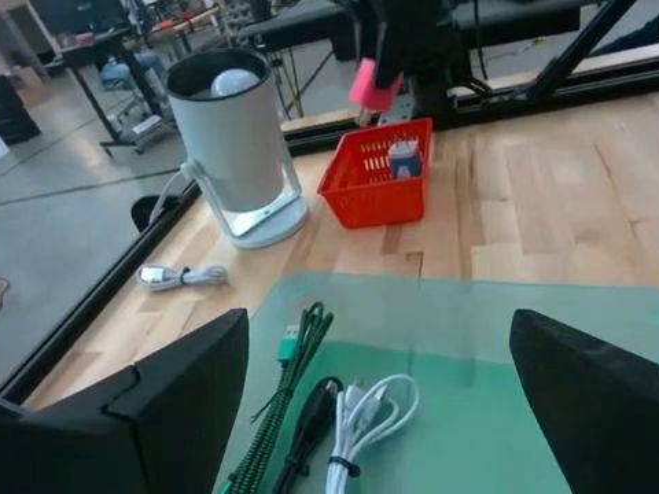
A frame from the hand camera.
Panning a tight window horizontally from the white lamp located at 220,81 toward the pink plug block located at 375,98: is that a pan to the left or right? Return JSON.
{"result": "right"}
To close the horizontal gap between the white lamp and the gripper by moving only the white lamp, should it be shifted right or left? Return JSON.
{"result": "right"}
